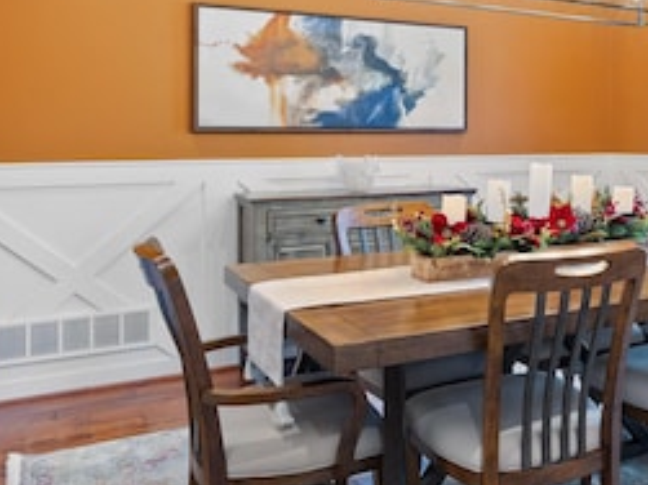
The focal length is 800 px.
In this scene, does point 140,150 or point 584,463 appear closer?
point 584,463

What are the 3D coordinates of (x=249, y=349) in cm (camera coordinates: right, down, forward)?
(-20, 31, 260)

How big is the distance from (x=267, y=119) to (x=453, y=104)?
117 centimetres

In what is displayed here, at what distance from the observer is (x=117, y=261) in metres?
4.43

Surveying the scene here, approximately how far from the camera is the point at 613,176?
527 cm

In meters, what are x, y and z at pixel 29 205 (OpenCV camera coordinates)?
(-1.35, -0.21, 4.26)

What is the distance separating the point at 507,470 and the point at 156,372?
9.12 ft

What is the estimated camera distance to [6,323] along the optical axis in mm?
4296

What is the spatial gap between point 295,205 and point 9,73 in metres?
1.47

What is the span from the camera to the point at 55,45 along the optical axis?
13.8 ft

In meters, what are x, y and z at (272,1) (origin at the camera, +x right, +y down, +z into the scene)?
(-0.27, -1.35, 4.50)

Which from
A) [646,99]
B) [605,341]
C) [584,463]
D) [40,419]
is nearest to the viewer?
[584,463]

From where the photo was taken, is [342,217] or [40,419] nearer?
[342,217]

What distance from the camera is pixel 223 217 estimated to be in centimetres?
453

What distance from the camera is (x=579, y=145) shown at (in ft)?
17.6

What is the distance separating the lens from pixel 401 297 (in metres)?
2.41

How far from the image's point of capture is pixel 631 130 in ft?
17.0

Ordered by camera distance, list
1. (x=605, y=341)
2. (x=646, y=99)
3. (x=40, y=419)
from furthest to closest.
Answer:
1. (x=646, y=99)
2. (x=40, y=419)
3. (x=605, y=341)

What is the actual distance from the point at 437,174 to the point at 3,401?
248 centimetres

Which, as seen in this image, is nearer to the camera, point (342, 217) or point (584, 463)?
point (584, 463)

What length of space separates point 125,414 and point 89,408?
21 centimetres

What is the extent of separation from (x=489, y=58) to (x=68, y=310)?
279 cm

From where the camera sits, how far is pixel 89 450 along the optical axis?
3619 mm
